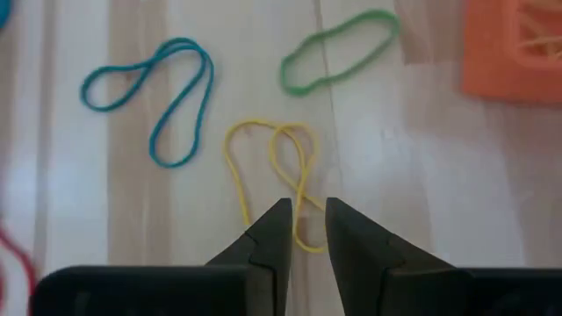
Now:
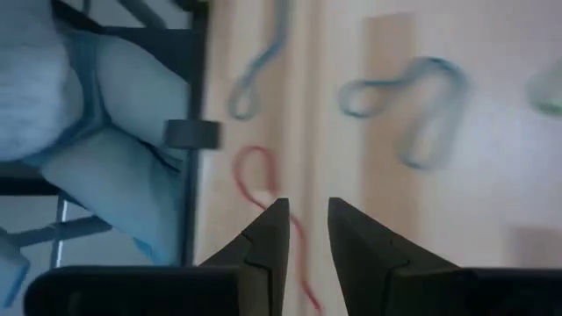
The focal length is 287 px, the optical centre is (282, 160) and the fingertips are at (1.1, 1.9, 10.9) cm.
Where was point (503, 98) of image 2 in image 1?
[252, 81]
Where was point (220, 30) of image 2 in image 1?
out of view
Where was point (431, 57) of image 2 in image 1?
[179, 37]
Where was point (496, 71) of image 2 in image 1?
[243, 52]
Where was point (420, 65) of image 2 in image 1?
[168, 46]
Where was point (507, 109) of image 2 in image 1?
[256, 92]
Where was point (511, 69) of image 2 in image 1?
[258, 50]
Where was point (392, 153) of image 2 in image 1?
[141, 150]
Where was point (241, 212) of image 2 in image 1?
out of view
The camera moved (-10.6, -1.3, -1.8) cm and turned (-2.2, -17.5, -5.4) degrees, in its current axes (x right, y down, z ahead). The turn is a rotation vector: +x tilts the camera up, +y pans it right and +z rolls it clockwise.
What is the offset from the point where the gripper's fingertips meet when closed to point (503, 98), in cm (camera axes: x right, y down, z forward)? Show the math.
In image 1: (252, 81)
Lens distortion: small
Corrected for the turn = (252, 81) rotated by (2.2, 17.5, 5.4) degrees = (349, 69)
Shift in x = 349 - 503 = -154 px
Pixels from centre = 349 - 282 = 67 px
Depth = (focal length * move right - pixels from centre * move ahead) / shift = (287 * (-10.6) - 67 * (-1.8)) / (-154) = (-3042.2 - (-120.6)) / (-154) = -2921.6 / (-154) = 19.0 cm
Right of the camera ~ 14.8 cm
Down from the camera ~ -4.2 cm
From the fingertips = (right, down, depth) - fingertips = (14.8, -4.2, 19.0) - (1.1, 1.9, 10.9) = (13.7, -6.1, 8.1) cm
Would closing now pinch that exact spot? no
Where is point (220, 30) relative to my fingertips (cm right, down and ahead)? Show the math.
In image 1: out of view, so can't triangulate
Depth by eye ~ 26.8 cm
Right of the camera ~ -5.8 cm
Down from the camera ~ -12.3 cm
From the fingertips = (right, down, depth) - fingertips = (-5.8, -12.3, 26.8) - (1.1, 1.9, 10.9) = (-6.9, -14.2, 15.9) cm
Would closing now pinch that exact spot? no
